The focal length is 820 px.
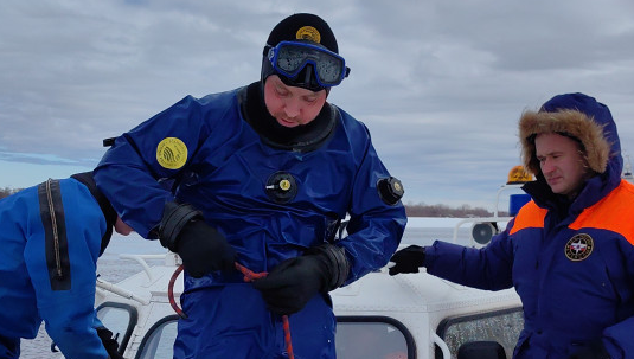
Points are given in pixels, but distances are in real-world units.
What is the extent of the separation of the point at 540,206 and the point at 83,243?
4.43ft

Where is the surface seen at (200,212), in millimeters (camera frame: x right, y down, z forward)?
(-267, 78, 1890)

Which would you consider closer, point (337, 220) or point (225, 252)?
point (225, 252)

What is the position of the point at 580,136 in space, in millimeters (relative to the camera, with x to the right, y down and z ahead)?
(727, -114, 2307)

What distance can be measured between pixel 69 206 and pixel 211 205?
38cm

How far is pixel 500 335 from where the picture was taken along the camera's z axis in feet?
10.3

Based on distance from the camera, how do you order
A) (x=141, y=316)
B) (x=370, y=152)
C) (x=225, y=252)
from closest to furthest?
1. (x=225, y=252)
2. (x=370, y=152)
3. (x=141, y=316)

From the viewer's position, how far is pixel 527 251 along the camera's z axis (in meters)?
2.51

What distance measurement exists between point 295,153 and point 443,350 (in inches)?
35.1

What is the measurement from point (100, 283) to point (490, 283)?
1533 mm

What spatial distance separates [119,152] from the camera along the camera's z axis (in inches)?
77.4

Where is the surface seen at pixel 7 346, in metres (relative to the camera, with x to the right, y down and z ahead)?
(-0.83, 0.45, 2.17)

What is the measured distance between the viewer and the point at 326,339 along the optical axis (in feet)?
6.75

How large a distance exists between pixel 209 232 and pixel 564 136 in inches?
43.5

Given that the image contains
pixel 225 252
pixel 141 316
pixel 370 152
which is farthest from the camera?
pixel 141 316

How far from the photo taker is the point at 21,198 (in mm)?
2204

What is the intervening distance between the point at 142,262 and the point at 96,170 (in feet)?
4.36

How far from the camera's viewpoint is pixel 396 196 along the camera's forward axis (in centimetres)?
222

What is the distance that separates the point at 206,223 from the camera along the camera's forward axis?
1.91 meters

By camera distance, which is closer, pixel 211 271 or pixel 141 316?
pixel 211 271

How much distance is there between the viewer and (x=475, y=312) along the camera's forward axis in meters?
2.92

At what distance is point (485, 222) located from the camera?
3.93 m

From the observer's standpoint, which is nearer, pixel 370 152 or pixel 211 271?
pixel 211 271
